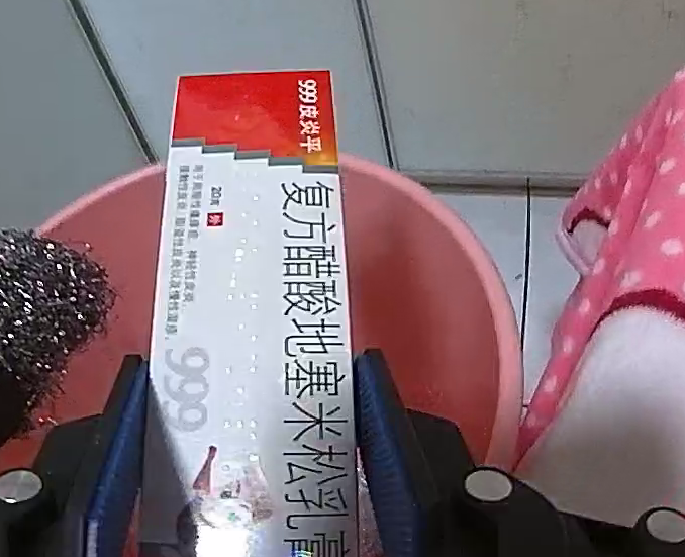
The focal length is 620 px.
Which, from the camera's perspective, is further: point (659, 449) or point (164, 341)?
point (659, 449)

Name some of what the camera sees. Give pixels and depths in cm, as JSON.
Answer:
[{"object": "steel wool", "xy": [11, 295], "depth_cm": 16.0}]

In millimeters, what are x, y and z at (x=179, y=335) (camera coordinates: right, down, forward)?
(-31, 11, 117)

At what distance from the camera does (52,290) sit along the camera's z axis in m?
0.167

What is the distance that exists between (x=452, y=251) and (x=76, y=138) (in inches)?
27.28

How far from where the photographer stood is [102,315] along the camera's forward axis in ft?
0.586

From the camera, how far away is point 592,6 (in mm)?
586

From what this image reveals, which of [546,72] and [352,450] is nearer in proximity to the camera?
[352,450]

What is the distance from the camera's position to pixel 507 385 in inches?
6.78

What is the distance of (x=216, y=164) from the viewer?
13.3 cm

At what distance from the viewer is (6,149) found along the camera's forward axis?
0.637 meters

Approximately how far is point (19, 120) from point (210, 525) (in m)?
0.696

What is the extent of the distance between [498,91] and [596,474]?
62.7 centimetres

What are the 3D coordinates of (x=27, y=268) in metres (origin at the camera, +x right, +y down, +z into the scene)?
(-0.091, -0.001, 0.165)

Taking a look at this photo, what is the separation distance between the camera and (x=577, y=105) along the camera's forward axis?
0.695m

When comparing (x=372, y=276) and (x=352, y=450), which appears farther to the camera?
(x=372, y=276)

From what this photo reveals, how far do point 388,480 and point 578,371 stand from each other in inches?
4.25

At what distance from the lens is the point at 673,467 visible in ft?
0.499
